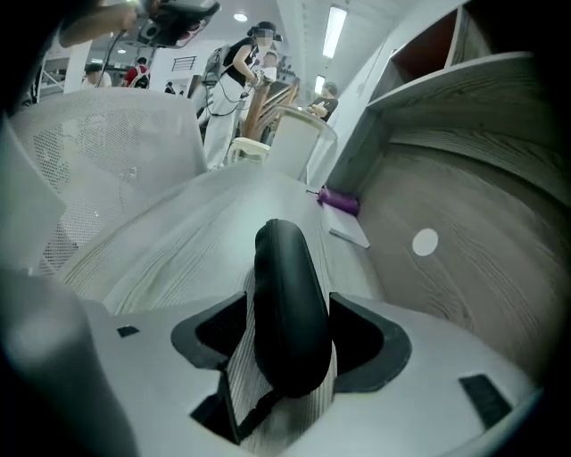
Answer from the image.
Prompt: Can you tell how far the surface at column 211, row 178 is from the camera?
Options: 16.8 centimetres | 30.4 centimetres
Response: 30.4 centimetres

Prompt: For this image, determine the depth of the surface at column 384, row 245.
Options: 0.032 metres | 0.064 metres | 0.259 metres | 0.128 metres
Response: 0.259 metres

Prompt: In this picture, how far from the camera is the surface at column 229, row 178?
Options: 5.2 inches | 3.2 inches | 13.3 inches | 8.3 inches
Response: 13.3 inches

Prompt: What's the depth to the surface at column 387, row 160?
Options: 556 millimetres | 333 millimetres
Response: 333 millimetres

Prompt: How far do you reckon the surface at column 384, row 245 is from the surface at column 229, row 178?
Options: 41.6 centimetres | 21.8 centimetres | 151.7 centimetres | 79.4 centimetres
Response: 41.6 centimetres

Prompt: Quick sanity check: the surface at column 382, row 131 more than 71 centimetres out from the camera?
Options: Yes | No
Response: No

